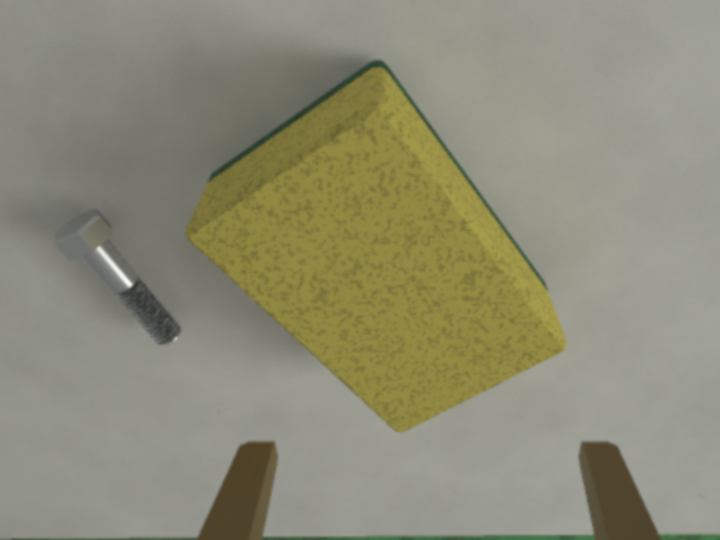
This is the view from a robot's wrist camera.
Query: Do I correct left or right to get aligned with the sponge located at column 378, row 253?
Result: Left, no doubt.
Query: How far ahead of your fingertips is the bolt located at column 115, row 272, counting only the way the gripper faces (inches)?
Result: 3.2 inches along the approach axis.
Query: How much approach distance remains between the fingertips and the sponge located at column 378, row 253 (inches)?
Result: That'd be 2.5 inches.
Query: Test item: indicate whether the bolt located at column 115, row 272 is located left or right of the gripper.
Result: Should be left.
Query: is the surface at column 400, row 442 more right than the gripper fingers
Return a boolean.
Result: False
